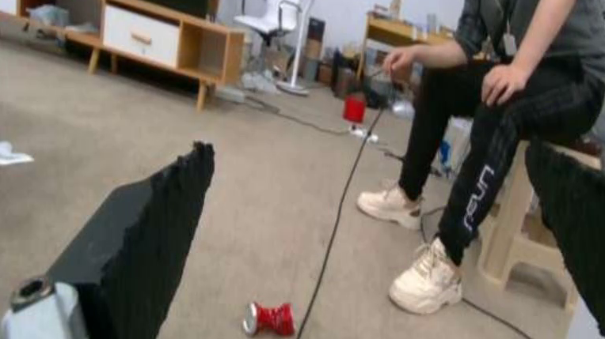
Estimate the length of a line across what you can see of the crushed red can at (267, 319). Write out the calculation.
True size ~ 10.9 cm
Opposite edges: (244, 319), (294, 320)
Apparent size = sqrt((294 - 244)**2 + (320 - 319)**2) = 50 px
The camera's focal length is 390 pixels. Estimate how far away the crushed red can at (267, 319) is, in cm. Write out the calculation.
Depth = focal length * true size / apparent size = 390 * 10.9 / 50 = 85.0 cm
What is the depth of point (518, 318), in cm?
122.1
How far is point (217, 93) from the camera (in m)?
2.782
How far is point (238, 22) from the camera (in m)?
3.844
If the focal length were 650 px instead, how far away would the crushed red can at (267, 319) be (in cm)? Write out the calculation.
Depth = focal length * true size / apparent size = 650 * 10.9 / 50 = 141.7 cm
